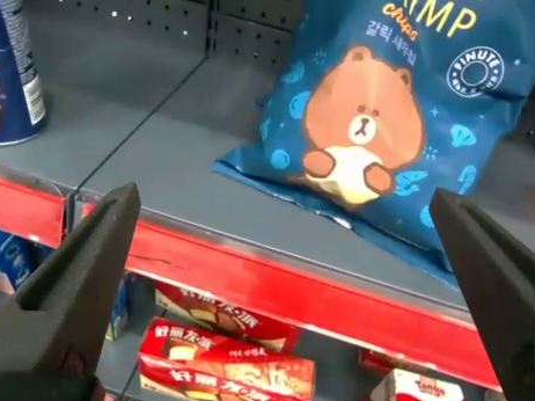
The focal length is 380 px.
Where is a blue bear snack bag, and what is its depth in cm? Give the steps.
Location: (393, 108)
Edges: (292, 52), (498, 137)
Size in pixels = √((498 − 292)² + (137 − 52)²) = 223 px
Actual size ≈ 14.6 cm
Depth = focal length × actual size / size in pixels = 380 × 14.6 / 223 = 24.9 cm
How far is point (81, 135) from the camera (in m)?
0.302
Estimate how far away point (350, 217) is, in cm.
27.1
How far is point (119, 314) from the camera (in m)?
0.560
